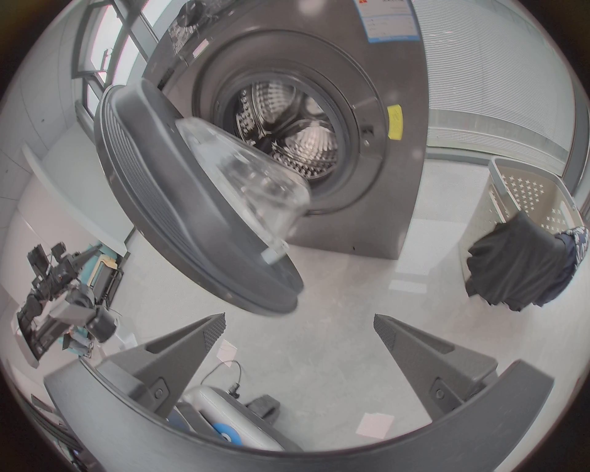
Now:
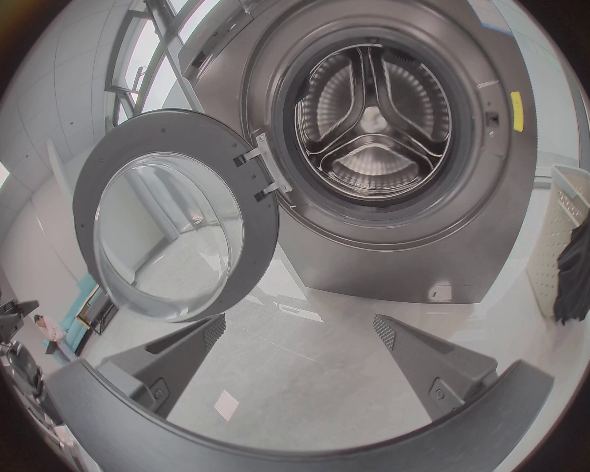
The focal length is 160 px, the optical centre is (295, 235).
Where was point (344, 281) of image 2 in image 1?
[291, 235]
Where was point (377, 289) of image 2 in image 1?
[314, 242]
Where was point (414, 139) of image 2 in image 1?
hidden
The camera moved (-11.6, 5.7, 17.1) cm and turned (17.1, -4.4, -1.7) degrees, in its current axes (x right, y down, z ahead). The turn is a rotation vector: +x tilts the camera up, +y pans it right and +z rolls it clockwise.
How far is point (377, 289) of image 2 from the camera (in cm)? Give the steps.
Match in image 1: (314, 242)
Lens distortion: too large to triangulate
Depth by eye ~ 41.5 cm
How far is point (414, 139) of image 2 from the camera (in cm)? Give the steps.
Match in image 1: hidden, so can't triangulate
Depth by eye ~ 35.4 cm
